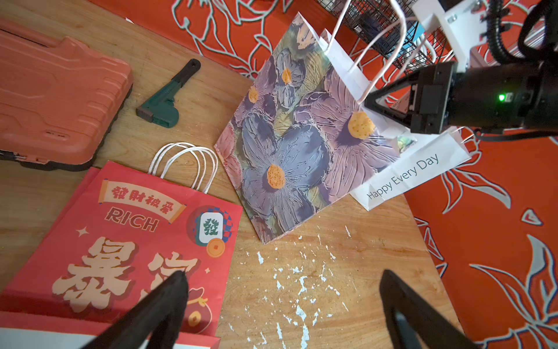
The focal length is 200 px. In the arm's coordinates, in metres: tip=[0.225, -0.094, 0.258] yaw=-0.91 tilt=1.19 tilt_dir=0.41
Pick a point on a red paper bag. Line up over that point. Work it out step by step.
Red paper bag: pixel (142, 228)
Going straight down, the gripper lands at: (191, 309)
Offset right in the picture ~ -0.086 m
Offset up in the picture ~ 0.085 m
Picture right, in the arm's axes = (cos(yaw), sin(yaw)) = (cos(-0.91), sin(-0.91)) = (0.614, -0.790)
Picture up, in the arm's axes = (-sin(yaw), cos(yaw)) = (0.790, 0.614)
Move = offset right * picture right + offset up * picture up = -0.086 * (0.614, -0.790) + 0.085 * (0.790, 0.614) = (0.014, 0.120) m
New position = tip + move = (0.225, -0.094) + (0.014, 0.120) = (0.239, 0.026) m
Distance to move = sqrt(0.014**2 + 0.120**2) = 0.121 m
Lined up before moving (within 0.02 m)? 0.121 >= 0.02, so no
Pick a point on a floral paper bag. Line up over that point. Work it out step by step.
Floral paper bag: pixel (301, 147)
Going straight down, the gripper lands at: (191, 309)
Offset right in the picture ~ 0.068 m
Offset up in the picture ~ 0.164 m
Picture right, in the arm's axes = (cos(yaw), sin(yaw)) = (cos(-0.91), sin(-0.91)) = (0.614, -0.790)
Picture up, in the arm's axes = (-sin(yaw), cos(yaw)) = (0.790, 0.614)
Move = offset right * picture right + offset up * picture up = 0.068 * (0.614, -0.790) + 0.164 * (0.790, 0.614) = (0.171, 0.047) m
New position = tip + move = (0.225, -0.094) + (0.171, 0.047) = (0.396, -0.047) m
Distance to move = sqrt(0.171**2 + 0.047**2) = 0.177 m
Lined up before moving (within 0.02 m)? 0.177 >= 0.02, so no
